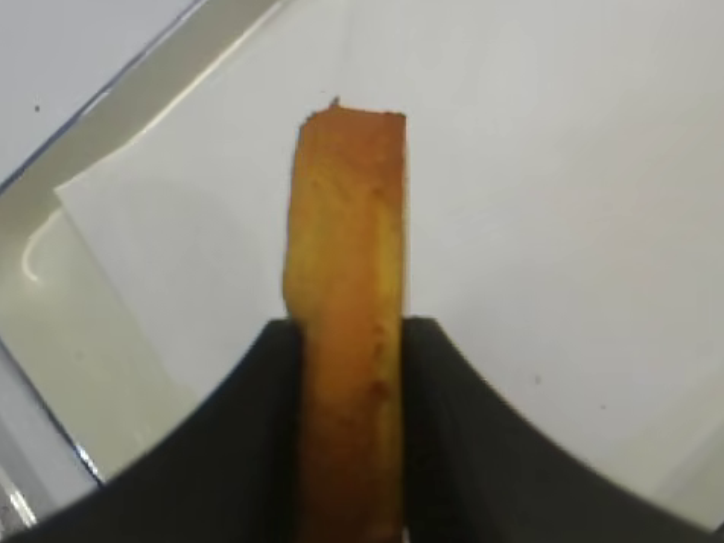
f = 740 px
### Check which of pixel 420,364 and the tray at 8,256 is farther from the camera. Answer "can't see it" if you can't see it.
Farther: the tray at 8,256

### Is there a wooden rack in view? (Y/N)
N

